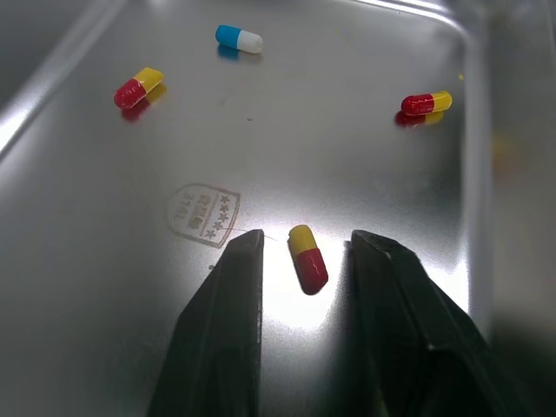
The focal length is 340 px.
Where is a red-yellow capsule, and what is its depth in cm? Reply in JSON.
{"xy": [311, 273], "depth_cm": 9.6}
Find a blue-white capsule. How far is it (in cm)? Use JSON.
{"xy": [236, 38], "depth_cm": 13.7}
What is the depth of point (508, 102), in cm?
12.1
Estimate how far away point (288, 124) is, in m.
0.124
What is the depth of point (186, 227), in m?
0.104
